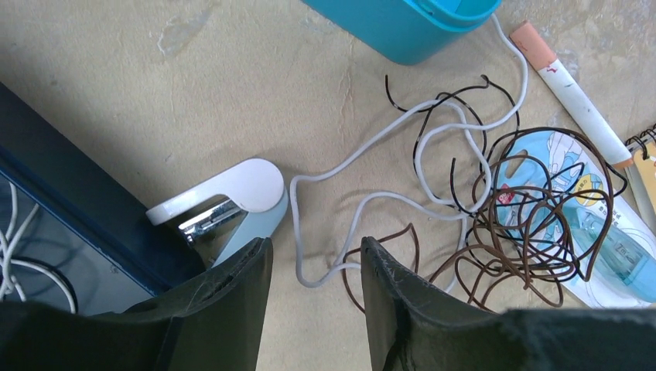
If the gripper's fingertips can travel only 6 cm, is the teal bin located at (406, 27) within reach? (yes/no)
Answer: No
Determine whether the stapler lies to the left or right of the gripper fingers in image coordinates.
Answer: Left
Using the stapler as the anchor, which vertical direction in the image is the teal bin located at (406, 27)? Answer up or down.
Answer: Up
